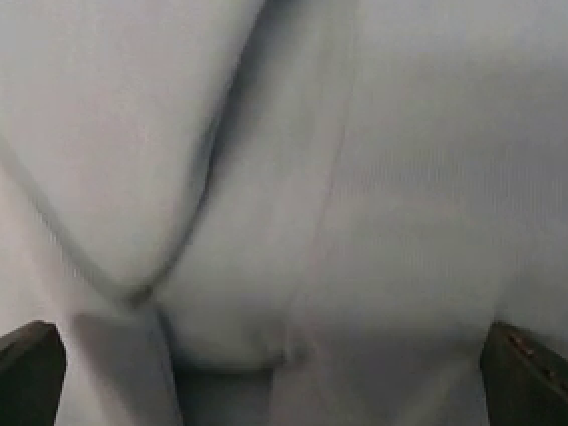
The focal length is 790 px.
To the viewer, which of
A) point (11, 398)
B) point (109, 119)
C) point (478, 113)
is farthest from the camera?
point (109, 119)

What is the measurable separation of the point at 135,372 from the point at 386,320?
55 millimetres

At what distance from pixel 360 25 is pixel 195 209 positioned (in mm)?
50

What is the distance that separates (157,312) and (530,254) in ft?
0.26

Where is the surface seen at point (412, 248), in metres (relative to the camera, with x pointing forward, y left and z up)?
(0.152, -0.025, -0.007)

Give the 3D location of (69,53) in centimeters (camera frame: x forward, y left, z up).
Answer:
(17.0, 4.6, 3.4)

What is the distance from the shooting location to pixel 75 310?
176 millimetres

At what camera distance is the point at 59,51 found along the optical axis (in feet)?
0.56

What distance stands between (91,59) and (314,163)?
2.10 inches

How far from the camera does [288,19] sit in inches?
6.10

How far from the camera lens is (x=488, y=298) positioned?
149mm

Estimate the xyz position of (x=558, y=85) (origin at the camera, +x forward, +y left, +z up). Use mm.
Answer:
(141, -49, 23)

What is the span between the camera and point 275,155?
0.16 meters

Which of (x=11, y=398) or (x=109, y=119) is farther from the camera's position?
(x=109, y=119)

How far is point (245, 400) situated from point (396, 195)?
55 millimetres

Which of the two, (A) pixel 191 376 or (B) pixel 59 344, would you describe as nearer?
(B) pixel 59 344

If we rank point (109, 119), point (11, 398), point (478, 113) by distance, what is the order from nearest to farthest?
point (11, 398), point (478, 113), point (109, 119)

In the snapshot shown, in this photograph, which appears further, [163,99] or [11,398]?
[163,99]

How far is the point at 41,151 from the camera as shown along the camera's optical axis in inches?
6.90

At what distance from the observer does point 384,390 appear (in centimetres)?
15.6

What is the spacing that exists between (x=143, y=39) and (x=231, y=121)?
0.084 feet

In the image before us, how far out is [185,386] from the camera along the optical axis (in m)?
0.17

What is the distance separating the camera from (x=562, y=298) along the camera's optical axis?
0.473ft
